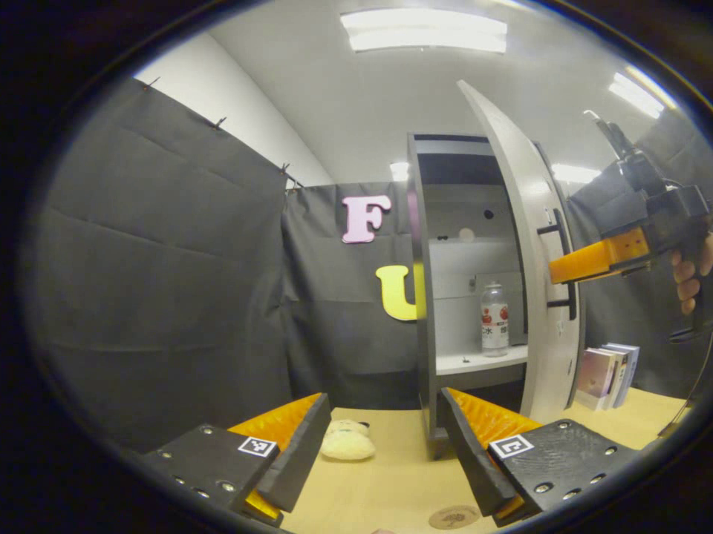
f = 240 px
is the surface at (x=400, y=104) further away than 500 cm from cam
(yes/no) no
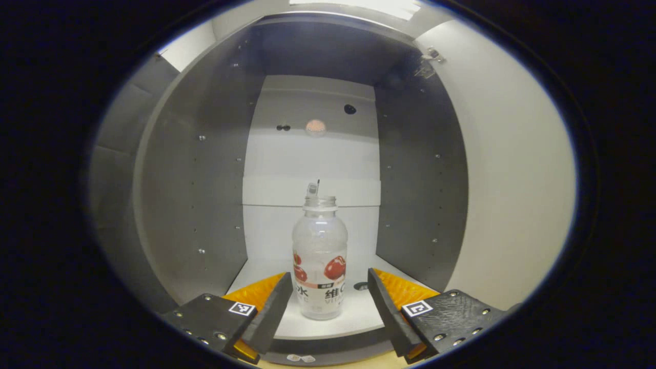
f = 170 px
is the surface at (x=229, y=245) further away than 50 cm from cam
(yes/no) no
